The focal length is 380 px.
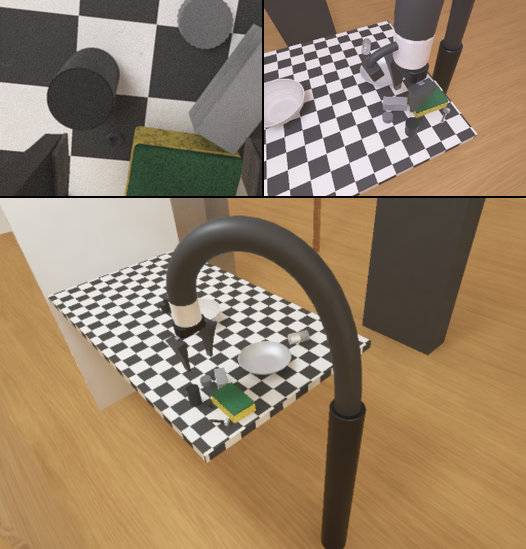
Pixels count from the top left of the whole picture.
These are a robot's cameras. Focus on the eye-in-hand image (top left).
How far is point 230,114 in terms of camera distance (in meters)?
0.223

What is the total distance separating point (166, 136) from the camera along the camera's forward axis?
250 mm

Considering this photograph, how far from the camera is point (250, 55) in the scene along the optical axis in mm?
212

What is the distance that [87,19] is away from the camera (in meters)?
0.240

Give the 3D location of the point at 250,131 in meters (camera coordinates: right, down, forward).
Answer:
(0.072, 0.020, 0.226)

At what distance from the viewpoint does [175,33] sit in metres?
0.241

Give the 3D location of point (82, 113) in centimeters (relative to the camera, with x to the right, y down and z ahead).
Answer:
(-2.5, 0.8, 20.4)

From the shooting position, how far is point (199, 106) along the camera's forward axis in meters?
0.243

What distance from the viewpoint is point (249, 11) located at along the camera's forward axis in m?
0.235

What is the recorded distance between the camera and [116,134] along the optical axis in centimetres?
26.0

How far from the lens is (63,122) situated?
0.676ft

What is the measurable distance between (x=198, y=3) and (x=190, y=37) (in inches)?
0.79

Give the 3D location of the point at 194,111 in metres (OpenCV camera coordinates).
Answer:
(0.041, 0.008, 0.248)

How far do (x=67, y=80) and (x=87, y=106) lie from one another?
0.056 ft
